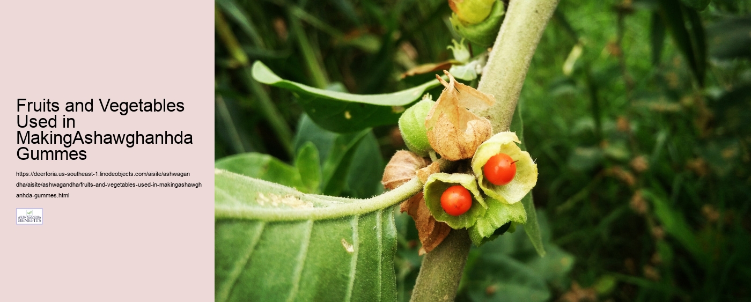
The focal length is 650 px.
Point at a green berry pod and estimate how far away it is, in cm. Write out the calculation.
Location: (521, 168)
Edges: (490, 137), (520, 200)
Size in pixels = sqrt((520 - 490)^2 + (200 - 137)^2) = 70 px
Real size: about 1.3 cm
Distance from the camera = focal length * real size / size in pixels = 650 * 1.3 / 70 = 12.1 cm
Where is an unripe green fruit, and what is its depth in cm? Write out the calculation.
Location: (416, 127)
Edges: (416, 153), (418, 101)
Size in pixels = sqrt((418 - 416)^2 + (153 - 101)^2) = 52 px
Real size: about 1.0 cm
Distance from the camera = focal length * real size / size in pixels = 650 * 1.0 / 52 = 12.5 cm
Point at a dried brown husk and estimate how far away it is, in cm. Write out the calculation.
Location: (458, 120)
Edges: (452, 160), (463, 84)
Size in pixels = sqrt((463 - 452)^2 + (160 - 84)^2) = 77 px
Real size: about 1.4 cm
Distance from the camera = focal length * real size / size in pixels = 650 * 1.4 / 77 = 11.8 cm
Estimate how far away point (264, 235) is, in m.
0.118
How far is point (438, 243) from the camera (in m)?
0.125
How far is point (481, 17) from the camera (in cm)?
15.2
